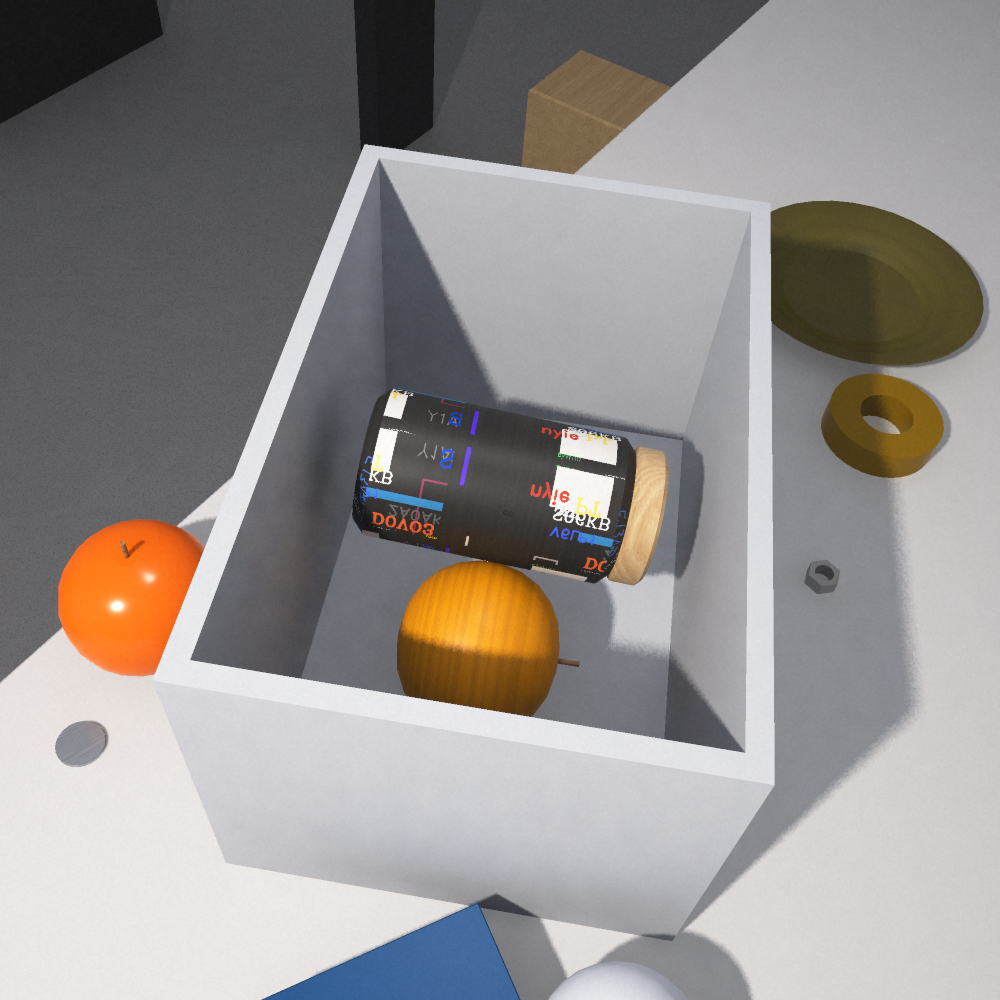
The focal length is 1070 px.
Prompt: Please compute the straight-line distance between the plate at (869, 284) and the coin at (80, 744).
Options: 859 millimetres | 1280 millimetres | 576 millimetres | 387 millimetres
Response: 576 millimetres

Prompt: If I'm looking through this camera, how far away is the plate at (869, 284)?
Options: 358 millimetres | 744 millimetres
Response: 744 millimetres

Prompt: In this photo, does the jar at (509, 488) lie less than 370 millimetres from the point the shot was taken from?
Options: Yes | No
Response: No

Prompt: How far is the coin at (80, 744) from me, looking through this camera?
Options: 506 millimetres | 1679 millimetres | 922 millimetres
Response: 506 millimetres

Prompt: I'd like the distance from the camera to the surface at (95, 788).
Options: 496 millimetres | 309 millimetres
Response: 496 millimetres

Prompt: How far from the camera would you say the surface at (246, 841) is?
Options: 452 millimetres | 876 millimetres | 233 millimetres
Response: 452 millimetres

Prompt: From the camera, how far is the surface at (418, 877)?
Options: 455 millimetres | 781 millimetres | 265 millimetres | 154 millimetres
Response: 455 millimetres

